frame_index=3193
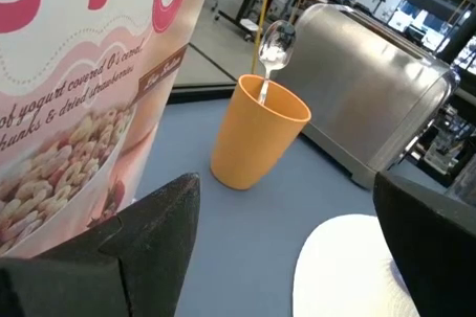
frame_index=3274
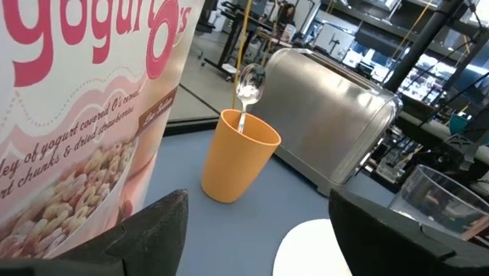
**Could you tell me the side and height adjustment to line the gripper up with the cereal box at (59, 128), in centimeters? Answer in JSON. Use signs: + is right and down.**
{"right_cm": -7.1, "down_cm": -3.2}

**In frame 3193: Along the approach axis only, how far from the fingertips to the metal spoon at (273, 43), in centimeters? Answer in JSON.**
{"value_cm": 27.2}

